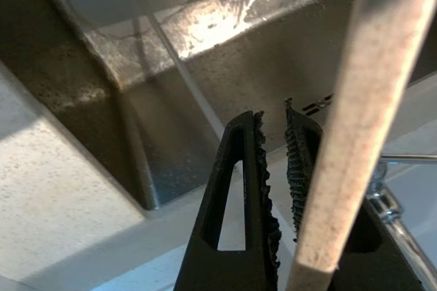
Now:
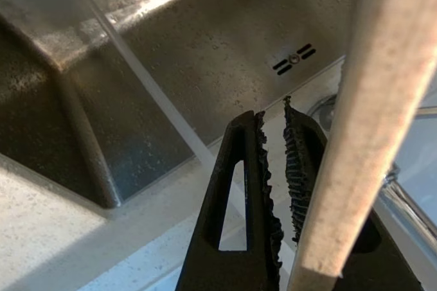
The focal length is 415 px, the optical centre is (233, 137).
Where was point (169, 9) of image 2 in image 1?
[219, 50]
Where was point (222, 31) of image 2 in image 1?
[262, 73]
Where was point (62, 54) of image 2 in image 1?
[124, 76]
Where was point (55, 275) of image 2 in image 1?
[91, 263]
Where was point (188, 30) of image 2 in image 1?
[234, 69]
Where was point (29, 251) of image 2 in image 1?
[79, 234]
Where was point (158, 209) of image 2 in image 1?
[188, 218]
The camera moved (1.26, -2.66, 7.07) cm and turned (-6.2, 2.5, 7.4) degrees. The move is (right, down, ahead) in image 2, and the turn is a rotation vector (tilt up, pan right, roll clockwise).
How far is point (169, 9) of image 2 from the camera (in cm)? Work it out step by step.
Match in image 1: (219, 50)
Lens distortion: small
Without the rotation = (219, 50) rotated by (6.2, -2.5, -7.4) degrees = (186, 5)
Disparity in x = 186 − 169 = 17 px
Pixels from centre = 186 − 233 = -47 px
Depth = (focal length × move right − pixels from centre × move ahead) ÷ disparity = (415 × 1.26 − (-47) × 7.07) ÷ 17 = (522.9 − (-332.29)) ÷ 17 = 855.19 ÷ 17 = 50.3 cm
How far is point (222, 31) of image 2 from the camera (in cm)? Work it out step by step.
Match in image 1: (262, 73)
Lens distortion: small
Without the rotation = (262, 73) rotated by (6.2, -2.5, -7.4) degrees = (233, 24)
Disparity in x = 233 − 222 = 11 px
Pixels from centre = 233 − 233 = 0 px
Depth = (focal length × move right − pixels from centre × move ahead) ÷ disparity = (415 × 1.26 − 0 × 7.07) ÷ 11 = (522.9 − 0) ÷ 11 = 522.9 ÷ 11 = 47.5 cm
